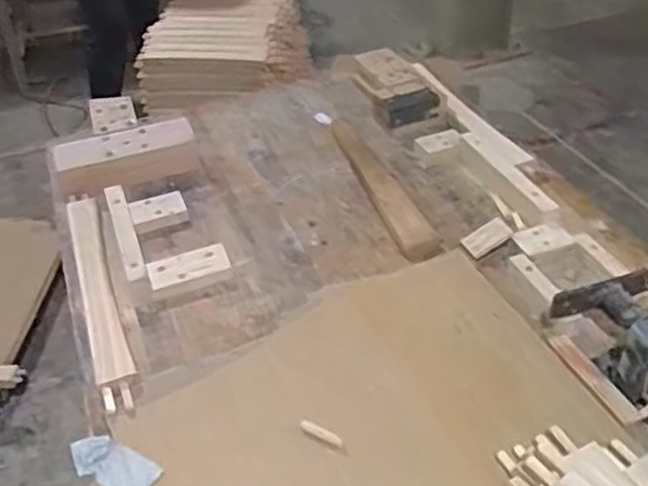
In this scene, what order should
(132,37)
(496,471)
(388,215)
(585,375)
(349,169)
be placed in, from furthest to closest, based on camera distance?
1. (132,37)
2. (349,169)
3. (388,215)
4. (585,375)
5. (496,471)

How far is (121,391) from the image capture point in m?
0.825

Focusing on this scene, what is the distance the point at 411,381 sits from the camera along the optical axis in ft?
2.763

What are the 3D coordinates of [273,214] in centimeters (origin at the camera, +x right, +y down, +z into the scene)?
(-7.7, -4.5, 107.7)

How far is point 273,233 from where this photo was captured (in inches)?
41.61

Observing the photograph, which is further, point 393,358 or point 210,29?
point 210,29

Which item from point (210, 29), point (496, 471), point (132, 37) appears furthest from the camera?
point (132, 37)

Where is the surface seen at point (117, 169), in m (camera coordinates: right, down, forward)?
(-0.331, -0.118, 1.123)

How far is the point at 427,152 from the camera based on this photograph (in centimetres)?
116.2

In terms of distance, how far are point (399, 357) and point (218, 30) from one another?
1.413 meters

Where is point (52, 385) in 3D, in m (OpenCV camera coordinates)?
(-0.670, 0.347, 1.780)

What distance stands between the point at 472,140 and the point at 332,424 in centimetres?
54.2

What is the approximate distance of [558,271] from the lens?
3.231 feet

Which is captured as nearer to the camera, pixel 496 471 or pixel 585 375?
pixel 496 471

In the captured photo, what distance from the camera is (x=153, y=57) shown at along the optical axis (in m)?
1.966

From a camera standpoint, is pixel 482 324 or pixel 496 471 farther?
pixel 482 324

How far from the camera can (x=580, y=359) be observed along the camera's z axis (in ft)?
2.884

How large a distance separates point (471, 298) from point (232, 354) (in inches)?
12.14

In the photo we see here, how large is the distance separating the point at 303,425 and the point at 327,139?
0.584m

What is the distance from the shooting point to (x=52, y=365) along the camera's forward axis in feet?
5.961

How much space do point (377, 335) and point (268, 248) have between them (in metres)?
0.229

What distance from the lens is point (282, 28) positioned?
7.043 ft

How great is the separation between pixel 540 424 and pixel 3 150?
2181 millimetres
